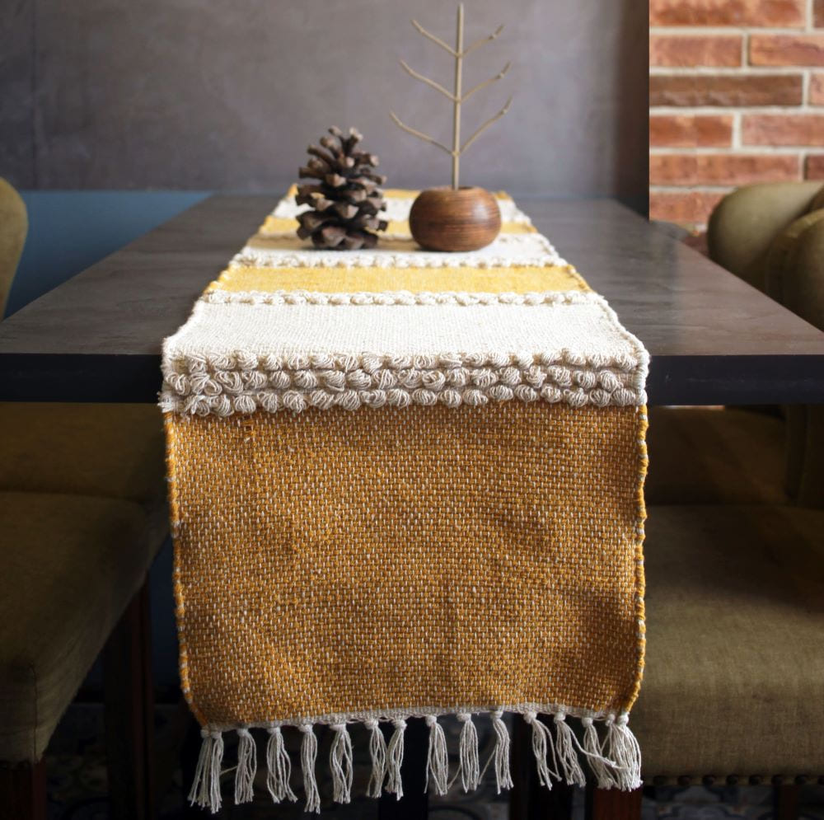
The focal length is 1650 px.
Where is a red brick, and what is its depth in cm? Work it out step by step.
Pixel: (725, 89)
Edge pixels: (649, 89), (801, 89)
Span in the image = 801 - 649 = 152 px
Physical span ~ 23.1 cm
Depth = focal length * physical span / span in the image = 1650 * 23.1 / 152 = 250.8 cm
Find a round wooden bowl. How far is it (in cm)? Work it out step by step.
Pixel: (455, 218)
Edge pixels: (409, 220), (500, 217)
Span in the image = sqrt((500 - 409)**2 + (220 - 217)**2) = 91 px
Physical span ~ 10.1 cm
Depth = focal length * physical span / span in the image = 1650 * 10.1 / 91 = 183.1 cm
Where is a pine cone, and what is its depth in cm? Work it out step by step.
Pixel: (341, 194)
Edge pixels: (338, 128), (343, 249)
Span in the image = sqrt((343 - 338)**2 + (249 - 128)**2) = 121 px
Physical span ~ 13.6 cm
Depth = focal length * physical span / span in the image = 1650 * 13.6 / 121 = 185.5 cm
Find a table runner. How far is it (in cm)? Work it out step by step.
Pixel: (408, 510)
Edge pixels: (388, 194), (437, 792)
Span in the image = sqrt((437 - 388)**2 + (792 - 194)**2) = 600 px
Physical span ~ 53.9 cm
Depth = focal length * physical span / span in the image = 1650 * 53.9 / 600 = 148.2 cm
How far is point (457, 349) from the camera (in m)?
1.44
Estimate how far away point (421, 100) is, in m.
2.59
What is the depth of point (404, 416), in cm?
145.2
